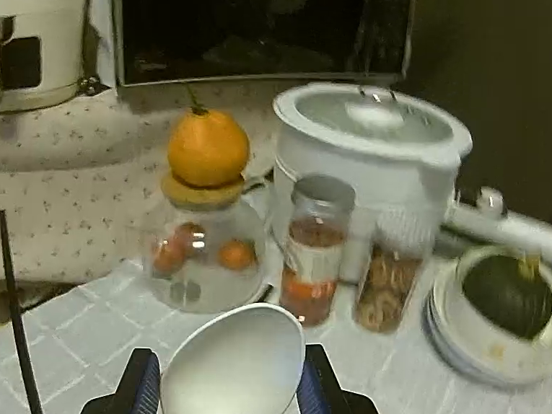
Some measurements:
I'd like to know the width of the squash at (209, 151). No need to be exact. Spell it out.
Answer: seventy-four millimetres
Camera-to-squash at (209, 151) range? No need to be exact. Spell it out.
Answer: three hundred ninety-seven millimetres
